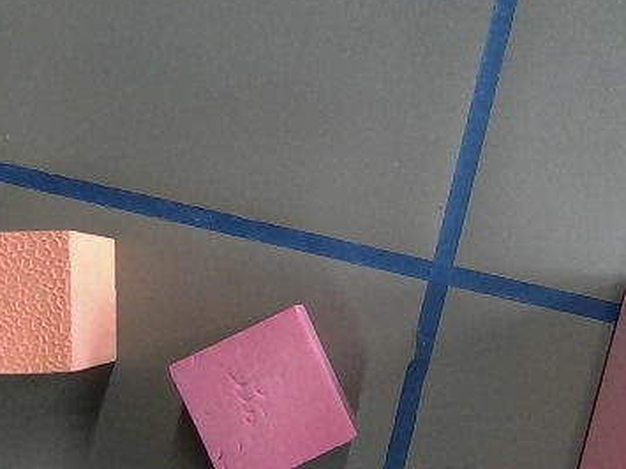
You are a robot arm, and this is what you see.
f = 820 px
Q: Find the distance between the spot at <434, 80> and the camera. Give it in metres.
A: 0.400 m
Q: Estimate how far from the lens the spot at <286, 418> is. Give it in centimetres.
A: 33.7 cm
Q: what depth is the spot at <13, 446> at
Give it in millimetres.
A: 400 mm
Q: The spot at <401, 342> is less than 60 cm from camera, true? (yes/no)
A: Yes
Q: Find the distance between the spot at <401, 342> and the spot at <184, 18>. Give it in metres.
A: 0.191 m
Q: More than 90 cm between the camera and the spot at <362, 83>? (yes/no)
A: No
